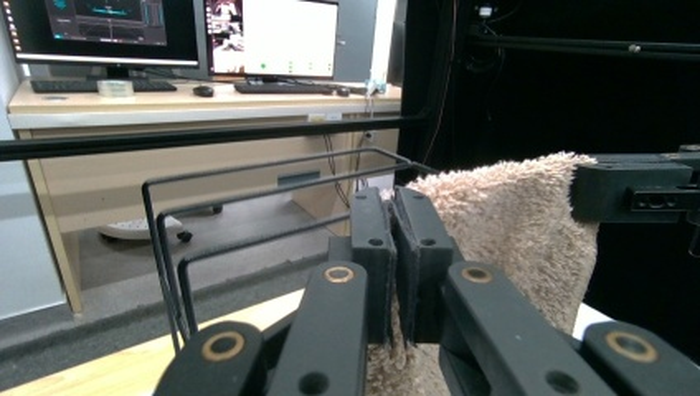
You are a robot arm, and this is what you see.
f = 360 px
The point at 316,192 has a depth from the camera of 2.01m.
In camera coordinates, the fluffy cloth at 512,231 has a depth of 0.16m.
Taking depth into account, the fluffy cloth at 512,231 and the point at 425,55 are 1.36m apart.
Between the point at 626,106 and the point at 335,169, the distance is 1.10m.
